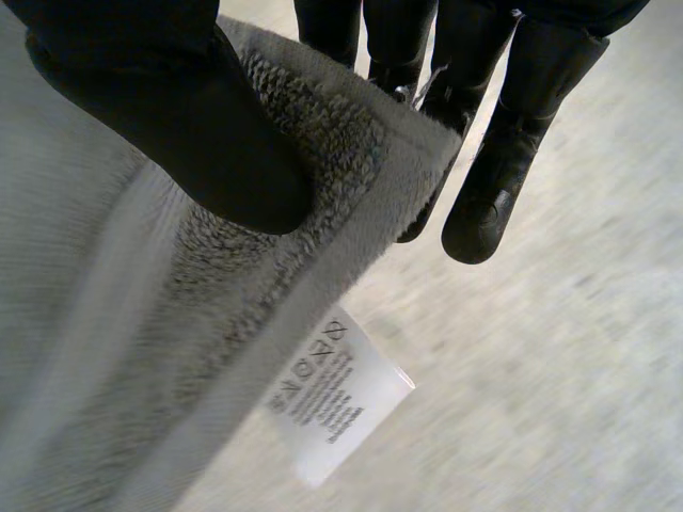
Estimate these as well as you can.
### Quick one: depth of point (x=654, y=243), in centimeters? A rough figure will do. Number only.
62

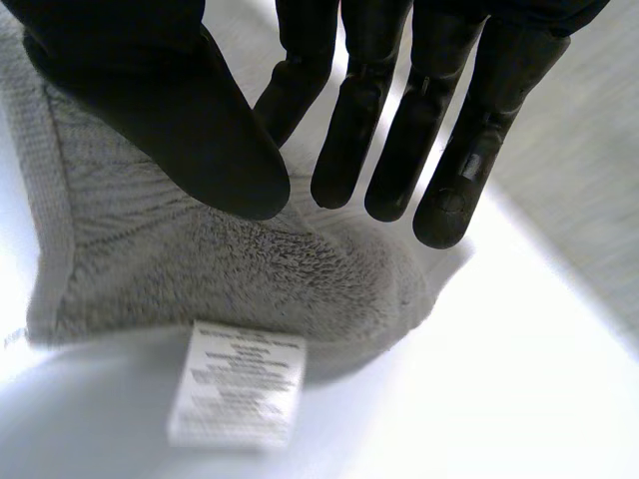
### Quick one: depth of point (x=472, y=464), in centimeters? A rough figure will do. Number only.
25

